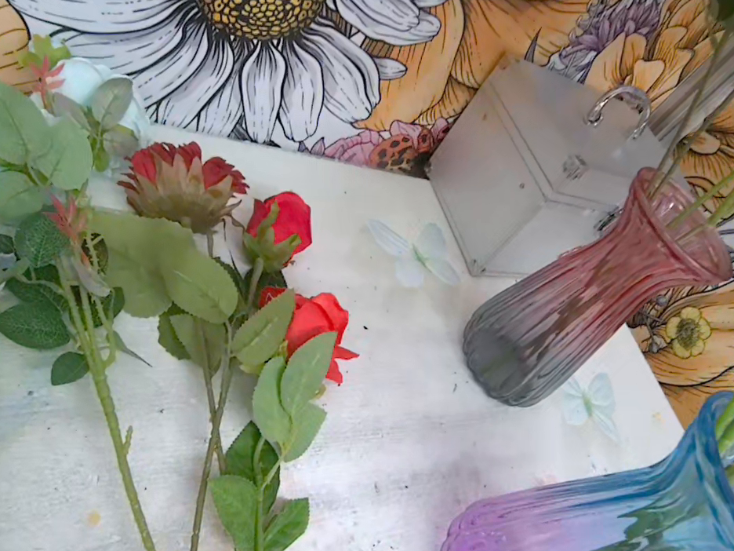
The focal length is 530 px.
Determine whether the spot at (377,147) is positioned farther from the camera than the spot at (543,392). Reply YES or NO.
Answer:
YES
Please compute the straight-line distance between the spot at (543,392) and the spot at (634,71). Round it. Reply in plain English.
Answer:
The segment joining the spot at (543,392) and the spot at (634,71) has a length of 41 cm.
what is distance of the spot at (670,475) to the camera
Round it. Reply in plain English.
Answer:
By my estimate, the spot at (670,475) is 25 cm from the camera.
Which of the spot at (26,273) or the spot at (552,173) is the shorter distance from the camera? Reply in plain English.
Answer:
Of the spot at (26,273) and the spot at (552,173), the one in front from the camera's view is the spot at (26,273).
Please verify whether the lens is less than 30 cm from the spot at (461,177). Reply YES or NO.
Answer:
NO
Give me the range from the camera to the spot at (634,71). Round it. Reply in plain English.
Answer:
The camera is separated from the spot at (634,71) by 65 cm.
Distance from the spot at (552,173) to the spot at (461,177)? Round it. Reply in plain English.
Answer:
Straight-line distance, the spot at (461,177) to the spot at (552,173): 13 cm.
